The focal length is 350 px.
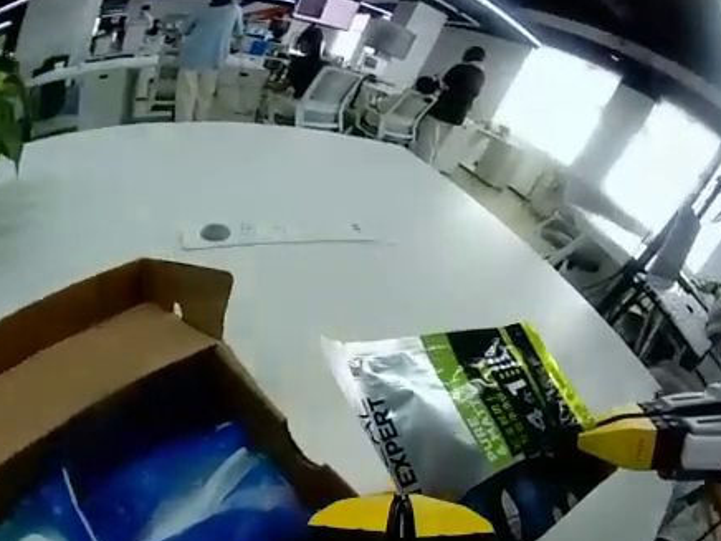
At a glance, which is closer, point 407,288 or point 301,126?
point 407,288

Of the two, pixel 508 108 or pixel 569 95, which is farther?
pixel 508 108

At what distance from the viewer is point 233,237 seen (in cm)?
42.8

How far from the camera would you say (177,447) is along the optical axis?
15.4 cm

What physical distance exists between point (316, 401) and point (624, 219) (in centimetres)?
428.8

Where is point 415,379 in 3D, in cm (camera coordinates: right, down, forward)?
(2.4, 4.7, 14.3)

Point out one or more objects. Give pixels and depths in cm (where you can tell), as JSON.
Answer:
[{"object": "shoe box", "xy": [57, 384]}, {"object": "green-and-white pouch", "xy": [463, 416], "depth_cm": 13.7}]

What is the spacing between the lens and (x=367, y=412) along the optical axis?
125mm

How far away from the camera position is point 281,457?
0.521 ft

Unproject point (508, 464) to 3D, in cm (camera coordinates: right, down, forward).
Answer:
(6.5, 8.5, 12.8)

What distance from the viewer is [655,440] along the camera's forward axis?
11.0 centimetres

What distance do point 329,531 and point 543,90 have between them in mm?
5113

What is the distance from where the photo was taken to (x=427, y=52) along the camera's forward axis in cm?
470.3

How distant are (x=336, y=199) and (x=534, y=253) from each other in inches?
19.00

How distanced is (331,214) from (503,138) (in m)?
4.194

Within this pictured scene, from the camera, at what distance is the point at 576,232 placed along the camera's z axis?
1904 mm

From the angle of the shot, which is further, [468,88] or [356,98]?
[356,98]

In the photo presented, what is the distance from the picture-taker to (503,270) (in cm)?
60.7
